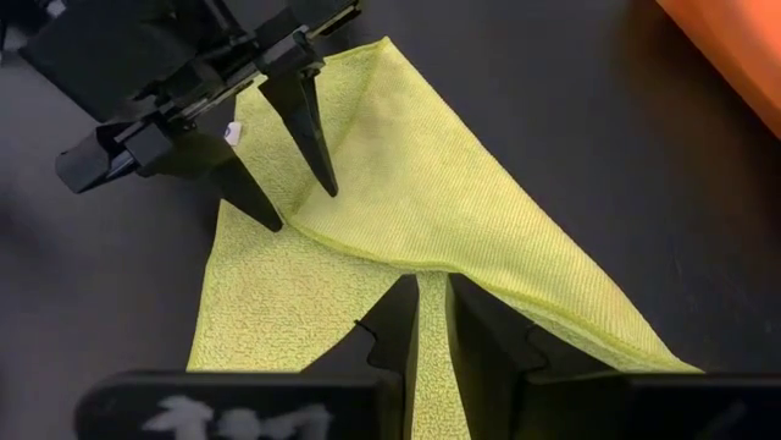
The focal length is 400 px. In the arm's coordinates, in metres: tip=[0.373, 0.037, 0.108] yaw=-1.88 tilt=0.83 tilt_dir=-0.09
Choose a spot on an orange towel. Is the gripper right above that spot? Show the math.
Orange towel: pixel (730, 26)
Where the gripper would land: (460, 347)
Gap right in the picture ~ 0.168 m
Gap up in the picture ~ 0.169 m
Picture right, in the arm's axes = (cos(yaw), sin(yaw)) = (cos(-1.88), sin(-1.88)) = (-0.304, -0.953)
Picture up, in the arm's axes = (-sin(yaw), cos(yaw)) = (0.953, -0.304)
Move = gap right * picture right + gap up * picture up = 0.168 * (-0.304, -0.953) + 0.169 * (0.953, -0.304) = (0.110, -0.211) m
Target = tip + move = (0.373, 0.037) + (0.110, -0.211) = (0.483, -0.174) m
Length of the move = sqrt(0.110**2 + (-0.211)**2) = 0.238 m
Lined up (within 0.02 m)? 0.238 >= 0.02, so no
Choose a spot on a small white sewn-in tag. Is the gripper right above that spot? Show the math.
Small white sewn-in tag: pixel (234, 127)
Where the gripper would land: (460, 347)
Gap right in the picture ~ -0.159 m
Gap up in the picture ~ 0.165 m
Picture right, in the arm's axes = (cos(yaw), sin(yaw)) = (cos(-1.88), sin(-1.88)) = (-0.304, -0.953)
Picture up, in the arm's axes = (-sin(yaw), cos(yaw)) = (0.953, -0.304)
Move = gap right * picture right + gap up * picture up = -0.159 * (-0.304, -0.953) + 0.165 * (0.953, -0.304) = (0.206, 0.101) m
Target = tip + move = (0.373, 0.037) + (0.206, 0.101) = (0.579, 0.138) m
Length of the move = sqrt(0.206**2 + 0.101**2) = 0.229 m
Lined up (within 0.02 m)? 0.229 >= 0.02, so no
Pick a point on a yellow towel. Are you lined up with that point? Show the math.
Yellow towel: pixel (430, 215)
Where the gripper would land: (460, 347)
Gap right in the picture ~ -0.012 m
Gap up in the picture ~ 0.077 m
Picture right, in the arm's axes = (cos(yaw), sin(yaw)) = (cos(-1.88), sin(-1.88)) = (-0.304, -0.953)
Picture up, in the arm's axes = (-sin(yaw), cos(yaw)) = (0.953, -0.304)
Move = gap right * picture right + gap up * picture up = -0.012 * (-0.304, -0.953) + 0.077 * (0.953, -0.304) = (0.077, -0.012) m
Target = tip + move = (0.373, 0.037) + (0.077, -0.012) = (0.450, 0.025) m
Length of the move = sqrt(0.077**2 + (-0.012)**2) = 0.078 m
Lined up (within 0.02 m)? 0.078 >= 0.02, so no
